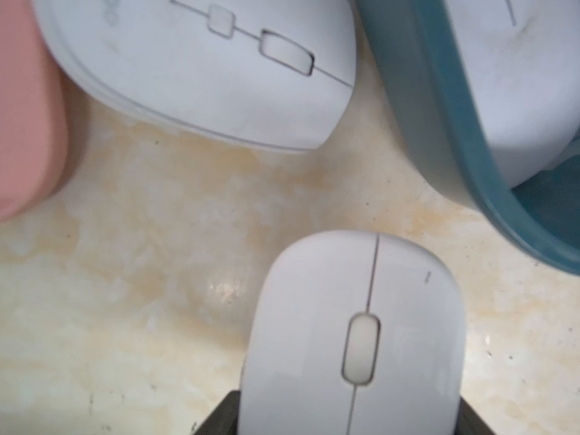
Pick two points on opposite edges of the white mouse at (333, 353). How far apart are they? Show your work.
Physical size ~ 5.6 cm
Edge pixels: (247, 349), (463, 359)
Size in the image = sqrt((463 - 247)**2 + (359 - 349)**2) = 216 px
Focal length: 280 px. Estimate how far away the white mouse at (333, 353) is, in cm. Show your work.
Distance from the camera = focal length * physical size / size in the image = 280 * 5.6 / 216 = 7.3 cm
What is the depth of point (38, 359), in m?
0.12
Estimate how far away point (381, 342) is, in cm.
7.1
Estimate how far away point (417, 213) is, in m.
0.12
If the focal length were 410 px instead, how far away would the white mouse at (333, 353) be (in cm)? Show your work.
Distance from the camera = focal length * physical size / size in the image = 410 * 5.6 / 216 = 10.6 cm
